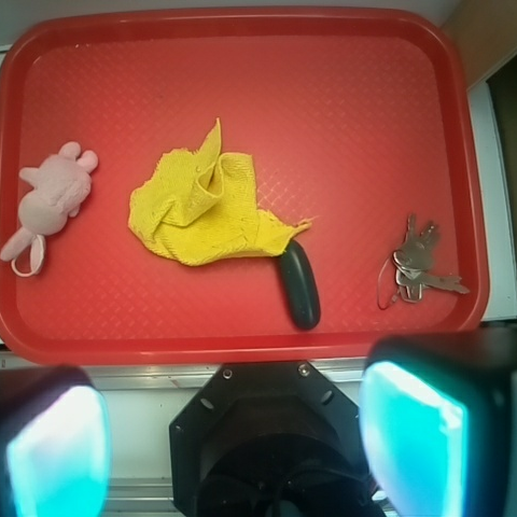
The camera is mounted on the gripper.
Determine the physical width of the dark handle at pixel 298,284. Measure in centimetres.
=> 2.6
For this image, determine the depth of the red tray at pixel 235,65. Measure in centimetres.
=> 31.2
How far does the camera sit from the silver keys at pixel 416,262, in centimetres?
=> 28.9
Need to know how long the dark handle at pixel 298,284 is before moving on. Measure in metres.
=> 0.072
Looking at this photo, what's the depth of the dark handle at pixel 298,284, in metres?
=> 0.283
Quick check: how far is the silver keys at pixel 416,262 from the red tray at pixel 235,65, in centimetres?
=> 23.3
